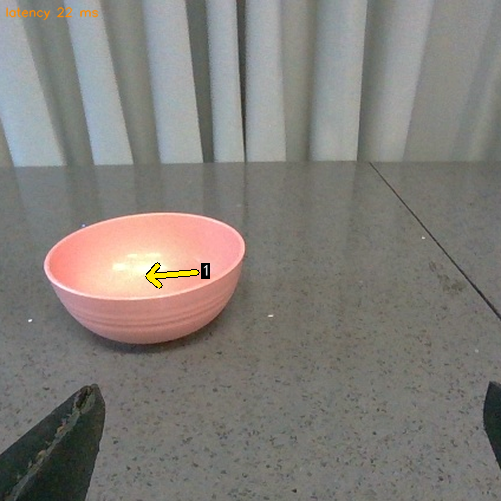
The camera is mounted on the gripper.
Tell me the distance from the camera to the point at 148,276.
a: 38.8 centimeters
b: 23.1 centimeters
a
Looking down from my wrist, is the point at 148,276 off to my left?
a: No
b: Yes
b
